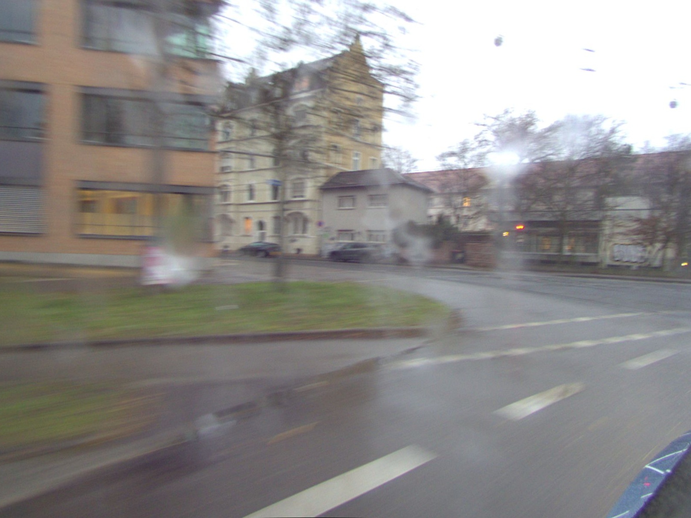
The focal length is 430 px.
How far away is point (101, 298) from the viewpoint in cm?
889

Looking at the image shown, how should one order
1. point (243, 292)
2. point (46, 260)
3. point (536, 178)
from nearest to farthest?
1. point (243, 292)
2. point (46, 260)
3. point (536, 178)

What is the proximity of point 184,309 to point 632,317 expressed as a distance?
9357mm

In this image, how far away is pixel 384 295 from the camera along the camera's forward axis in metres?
11.2

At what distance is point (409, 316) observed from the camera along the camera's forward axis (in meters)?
8.38

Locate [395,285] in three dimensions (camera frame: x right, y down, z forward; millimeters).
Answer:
(1623, 852, 14292)

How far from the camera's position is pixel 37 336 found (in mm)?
5496

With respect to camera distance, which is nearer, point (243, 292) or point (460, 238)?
point (243, 292)

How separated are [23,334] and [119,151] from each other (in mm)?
12489

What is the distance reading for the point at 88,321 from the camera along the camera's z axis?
6424mm

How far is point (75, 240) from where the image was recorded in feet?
52.2

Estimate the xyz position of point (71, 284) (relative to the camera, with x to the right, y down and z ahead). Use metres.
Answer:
(-7.50, 0.66, 11.24)

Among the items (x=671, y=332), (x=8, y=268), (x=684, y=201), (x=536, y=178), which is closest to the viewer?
(x=671, y=332)

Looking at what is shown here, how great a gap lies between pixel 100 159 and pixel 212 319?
12298 mm

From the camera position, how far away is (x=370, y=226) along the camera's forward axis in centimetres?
3845

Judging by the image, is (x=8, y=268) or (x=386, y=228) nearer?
(x=8, y=268)

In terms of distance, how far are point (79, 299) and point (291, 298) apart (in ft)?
14.4

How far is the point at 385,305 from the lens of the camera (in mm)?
9328

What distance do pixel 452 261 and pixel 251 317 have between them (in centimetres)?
2890

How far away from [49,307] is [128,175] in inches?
395

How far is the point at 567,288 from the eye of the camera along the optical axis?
15877 millimetres

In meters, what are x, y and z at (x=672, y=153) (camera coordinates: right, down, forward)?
(19.94, -6.21, 27.71)

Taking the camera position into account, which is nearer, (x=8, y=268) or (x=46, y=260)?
(x=8, y=268)
